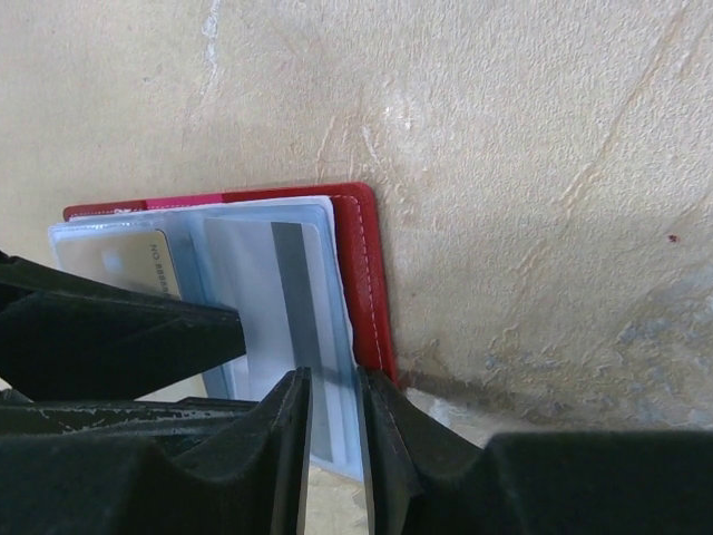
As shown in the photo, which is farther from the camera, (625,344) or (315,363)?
(315,363)

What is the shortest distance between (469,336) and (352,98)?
74 mm

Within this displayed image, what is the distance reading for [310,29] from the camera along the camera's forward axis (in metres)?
0.14

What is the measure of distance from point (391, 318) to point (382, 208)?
0.03 m

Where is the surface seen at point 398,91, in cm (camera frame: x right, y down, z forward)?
(1.1, -4.6, 12.8)

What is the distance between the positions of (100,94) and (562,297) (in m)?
0.18

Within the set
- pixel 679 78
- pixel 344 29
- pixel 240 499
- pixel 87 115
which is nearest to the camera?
pixel 240 499

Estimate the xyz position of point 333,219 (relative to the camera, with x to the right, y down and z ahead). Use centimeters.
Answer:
(-0.7, -1.4, 14.1)

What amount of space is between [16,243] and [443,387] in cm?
24.0

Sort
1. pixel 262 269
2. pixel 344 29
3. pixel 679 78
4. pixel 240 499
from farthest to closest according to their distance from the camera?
1. pixel 262 269
2. pixel 344 29
3. pixel 679 78
4. pixel 240 499

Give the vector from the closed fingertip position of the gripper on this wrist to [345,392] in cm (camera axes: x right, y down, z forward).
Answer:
(0.3, 0.3, 1.1)

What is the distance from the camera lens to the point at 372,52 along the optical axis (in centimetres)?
12.8

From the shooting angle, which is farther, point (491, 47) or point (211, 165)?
point (211, 165)

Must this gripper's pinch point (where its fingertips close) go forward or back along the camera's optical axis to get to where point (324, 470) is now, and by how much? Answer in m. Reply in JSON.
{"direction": "forward", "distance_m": 0.038}

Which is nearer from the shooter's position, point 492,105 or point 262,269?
point 492,105

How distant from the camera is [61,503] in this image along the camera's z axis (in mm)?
32

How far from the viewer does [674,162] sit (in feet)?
0.34

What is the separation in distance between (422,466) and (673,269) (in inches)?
3.06

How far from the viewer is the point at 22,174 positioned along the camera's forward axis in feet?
0.75

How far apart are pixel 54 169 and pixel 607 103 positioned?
222mm

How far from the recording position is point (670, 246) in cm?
10.8

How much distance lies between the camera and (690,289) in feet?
0.36

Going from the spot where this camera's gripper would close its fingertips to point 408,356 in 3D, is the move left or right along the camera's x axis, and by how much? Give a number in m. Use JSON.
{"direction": "right", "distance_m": 0.023}

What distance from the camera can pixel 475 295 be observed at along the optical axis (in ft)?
0.44

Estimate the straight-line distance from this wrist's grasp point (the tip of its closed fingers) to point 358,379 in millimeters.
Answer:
9

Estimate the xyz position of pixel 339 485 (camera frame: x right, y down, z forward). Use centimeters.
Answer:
(-0.7, 8.4, 18.5)

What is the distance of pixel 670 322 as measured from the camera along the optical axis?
0.370 ft
